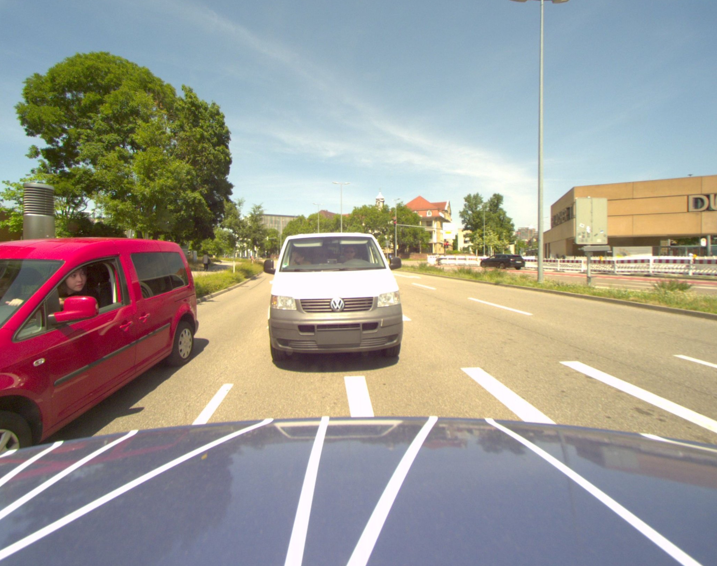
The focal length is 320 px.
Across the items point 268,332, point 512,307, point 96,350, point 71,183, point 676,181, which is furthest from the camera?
point 676,181

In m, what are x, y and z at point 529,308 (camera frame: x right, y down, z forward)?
(4.79, 0.68, 9.85)

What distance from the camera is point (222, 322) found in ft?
26.2

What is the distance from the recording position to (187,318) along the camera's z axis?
4.65 m

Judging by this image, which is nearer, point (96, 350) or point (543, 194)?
point (96, 350)

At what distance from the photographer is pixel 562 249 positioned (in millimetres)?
37145

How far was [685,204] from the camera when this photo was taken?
2871 cm

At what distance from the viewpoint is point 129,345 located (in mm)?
3146

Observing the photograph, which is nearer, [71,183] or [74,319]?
[74,319]

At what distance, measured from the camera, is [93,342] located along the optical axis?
269cm

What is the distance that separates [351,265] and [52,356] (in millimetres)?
4291

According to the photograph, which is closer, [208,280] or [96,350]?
[96,350]

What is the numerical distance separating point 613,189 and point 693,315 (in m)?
28.3

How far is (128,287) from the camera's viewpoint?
3259mm

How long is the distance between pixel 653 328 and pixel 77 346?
31.4ft

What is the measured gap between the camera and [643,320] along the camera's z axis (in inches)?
318

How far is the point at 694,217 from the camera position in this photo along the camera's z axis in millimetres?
28629

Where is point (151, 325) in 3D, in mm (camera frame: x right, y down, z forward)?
(-2481, 500, 3585)

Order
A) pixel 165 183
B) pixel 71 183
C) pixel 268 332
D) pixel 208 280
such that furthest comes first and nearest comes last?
pixel 71 183 → pixel 208 280 → pixel 165 183 → pixel 268 332

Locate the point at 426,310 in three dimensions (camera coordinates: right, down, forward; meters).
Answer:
(1.88, 0.76, 9.65)

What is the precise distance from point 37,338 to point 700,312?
11757 millimetres

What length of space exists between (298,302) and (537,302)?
928 centimetres

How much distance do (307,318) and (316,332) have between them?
0.24m
